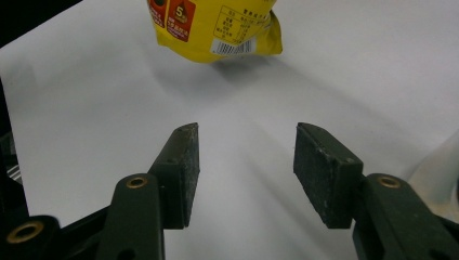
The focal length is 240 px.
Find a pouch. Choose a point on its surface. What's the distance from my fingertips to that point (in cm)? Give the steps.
Where the fingertips would meet: pixel (247, 143), depth ≈ 11.2 cm
Pouch: pixel (217, 27), depth ≈ 14.9 cm
Ahead = object depth - fingertip depth = 14.9 - 11.2 = 3.7 cm
Right of the fingertips ≈ -1.6 cm
Down from the fingertips ≈ -7.1 cm
Total distance = √(ahead² + right² + down²) = √(3.7² + (-1.6)² + (-7.1)²) = 8.2 cm
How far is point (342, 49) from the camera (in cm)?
19.5
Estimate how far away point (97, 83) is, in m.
0.245
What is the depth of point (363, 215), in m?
0.065
